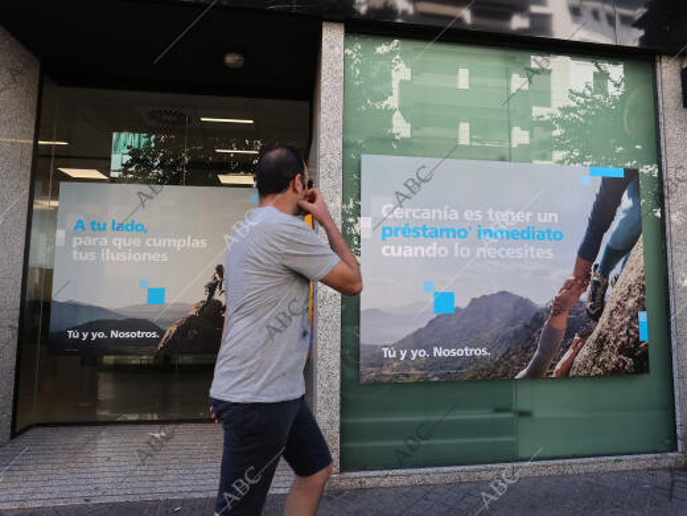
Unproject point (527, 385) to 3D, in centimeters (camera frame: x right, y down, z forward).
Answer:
(169, 117, 415)

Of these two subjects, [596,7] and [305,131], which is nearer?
[596,7]

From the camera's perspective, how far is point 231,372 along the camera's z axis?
1902mm

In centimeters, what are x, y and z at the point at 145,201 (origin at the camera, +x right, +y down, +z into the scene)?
(-231, -66, 554)

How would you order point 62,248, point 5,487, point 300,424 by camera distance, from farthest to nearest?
point 62,248, point 5,487, point 300,424

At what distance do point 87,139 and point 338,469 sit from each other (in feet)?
15.6

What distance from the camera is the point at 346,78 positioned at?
13.9 feet

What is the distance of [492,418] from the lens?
4.09m

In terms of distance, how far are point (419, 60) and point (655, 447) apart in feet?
14.1

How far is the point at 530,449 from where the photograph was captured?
13.5 ft

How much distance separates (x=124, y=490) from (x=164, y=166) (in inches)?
142

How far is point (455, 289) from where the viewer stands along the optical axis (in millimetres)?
4037

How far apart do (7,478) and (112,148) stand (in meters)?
3.61

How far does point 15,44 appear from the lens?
479cm

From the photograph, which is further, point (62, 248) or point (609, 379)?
point (62, 248)

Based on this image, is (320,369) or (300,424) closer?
(300,424)

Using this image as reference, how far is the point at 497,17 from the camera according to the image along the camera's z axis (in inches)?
165

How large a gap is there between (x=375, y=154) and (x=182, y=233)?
2.67 metres

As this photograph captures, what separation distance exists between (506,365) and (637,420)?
148 cm

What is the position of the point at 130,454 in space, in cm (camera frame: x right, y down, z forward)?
(-205, 190, 457)

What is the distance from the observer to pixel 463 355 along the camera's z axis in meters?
4.00

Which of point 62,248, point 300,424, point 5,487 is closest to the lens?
point 300,424

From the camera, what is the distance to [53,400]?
5.51 meters
